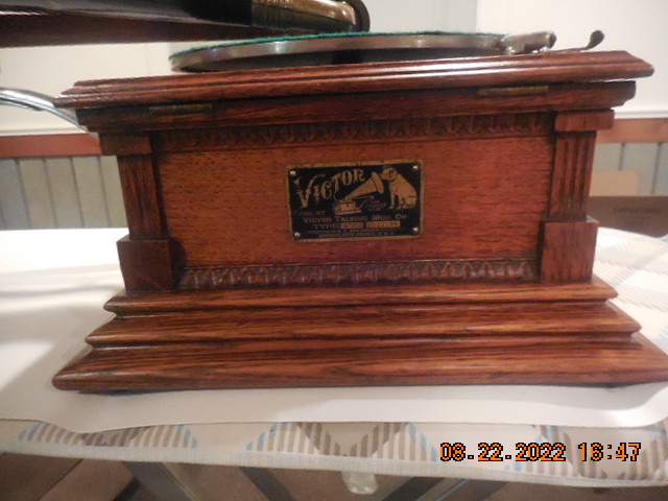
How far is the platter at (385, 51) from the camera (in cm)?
46.9
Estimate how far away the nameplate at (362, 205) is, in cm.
34.3
